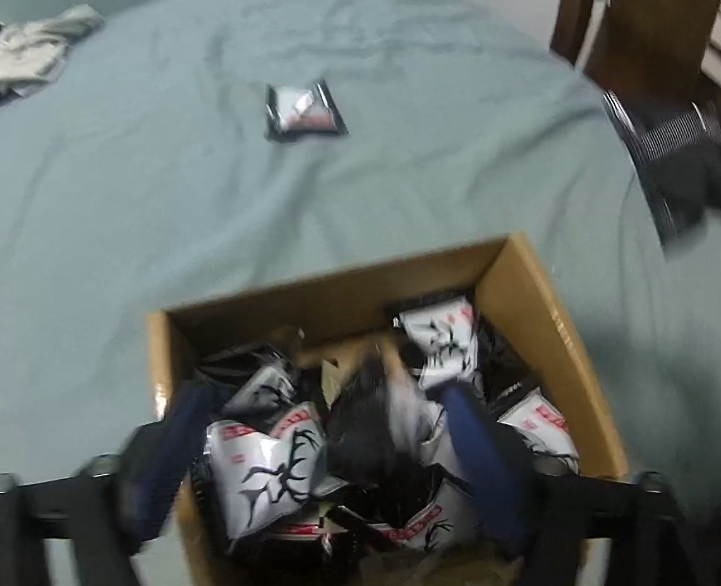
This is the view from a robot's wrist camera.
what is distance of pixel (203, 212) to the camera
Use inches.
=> 10.6 in
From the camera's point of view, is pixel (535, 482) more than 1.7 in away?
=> yes
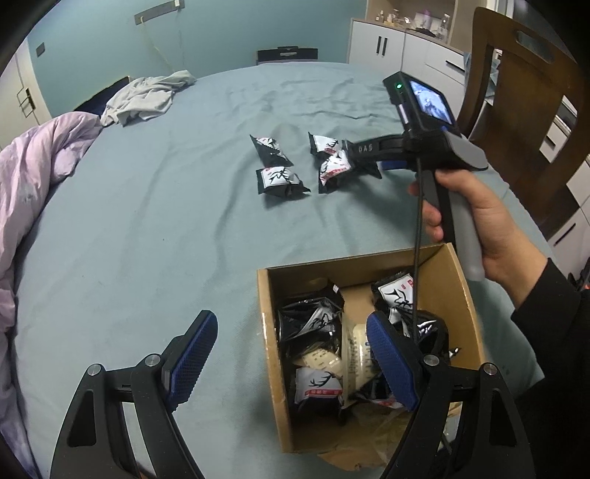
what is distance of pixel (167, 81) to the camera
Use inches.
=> 19.2 in
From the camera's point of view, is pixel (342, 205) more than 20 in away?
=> no
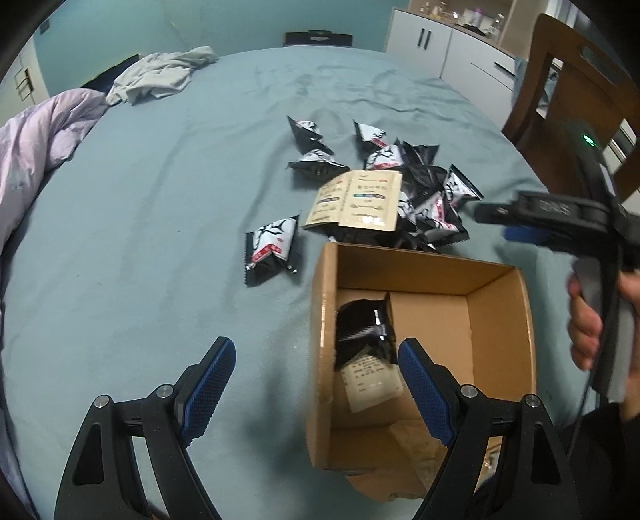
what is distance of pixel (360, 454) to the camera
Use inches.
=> 4.9 in
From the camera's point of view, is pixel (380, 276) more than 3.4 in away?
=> yes
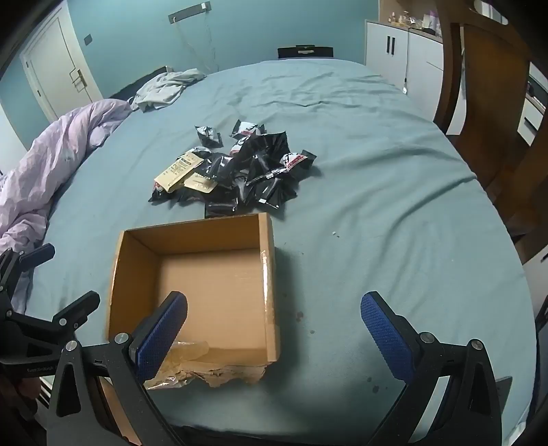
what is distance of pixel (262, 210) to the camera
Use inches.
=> 11.4 in
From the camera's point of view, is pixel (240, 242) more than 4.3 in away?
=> yes
